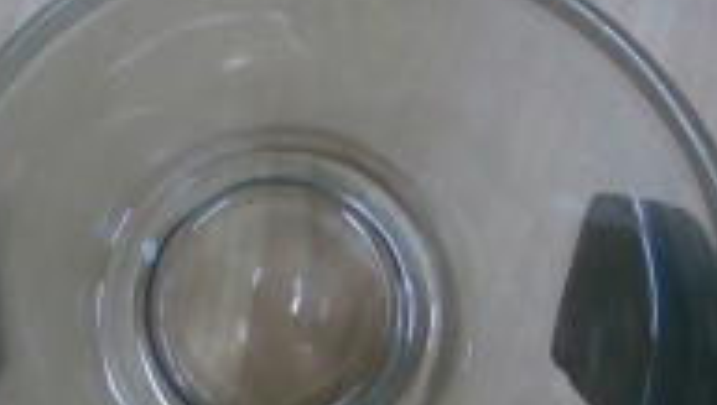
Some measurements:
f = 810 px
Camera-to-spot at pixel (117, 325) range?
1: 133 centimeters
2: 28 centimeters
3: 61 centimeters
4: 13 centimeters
4: 13 centimeters
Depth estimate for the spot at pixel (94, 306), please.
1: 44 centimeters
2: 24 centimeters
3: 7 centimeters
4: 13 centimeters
4: 13 centimeters
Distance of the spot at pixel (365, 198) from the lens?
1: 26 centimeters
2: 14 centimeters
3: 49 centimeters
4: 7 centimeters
2: 14 centimeters
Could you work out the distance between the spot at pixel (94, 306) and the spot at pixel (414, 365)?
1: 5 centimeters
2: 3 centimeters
1: 5 centimeters
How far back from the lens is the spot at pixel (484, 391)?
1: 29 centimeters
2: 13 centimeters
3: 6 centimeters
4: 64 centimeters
2: 13 centimeters
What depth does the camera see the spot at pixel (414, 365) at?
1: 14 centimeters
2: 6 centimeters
1: 14 centimeters
